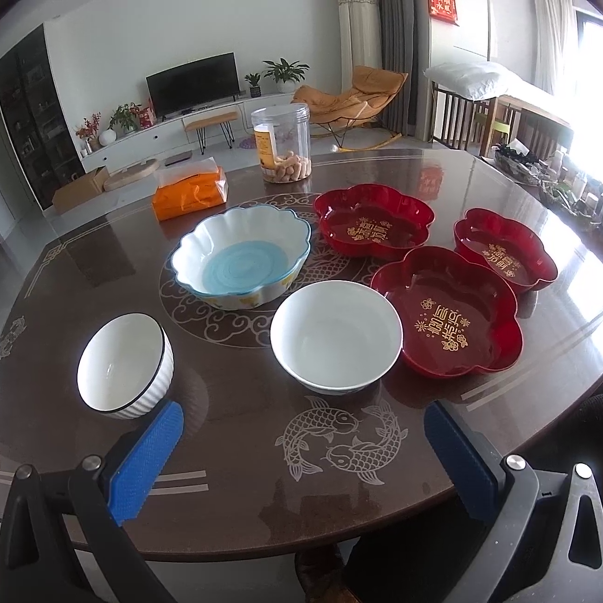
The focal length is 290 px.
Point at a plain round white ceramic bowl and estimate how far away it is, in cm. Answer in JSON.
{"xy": [337, 336], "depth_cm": 27.3}
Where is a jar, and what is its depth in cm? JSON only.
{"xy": [280, 128], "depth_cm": 45.1}
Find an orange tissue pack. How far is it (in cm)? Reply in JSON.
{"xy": [190, 187], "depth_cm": 47.0}
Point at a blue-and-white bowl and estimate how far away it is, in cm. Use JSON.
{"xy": [242, 256], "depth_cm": 38.2}
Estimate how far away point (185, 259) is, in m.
0.342
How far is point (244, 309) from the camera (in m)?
0.336
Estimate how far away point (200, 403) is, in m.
0.266
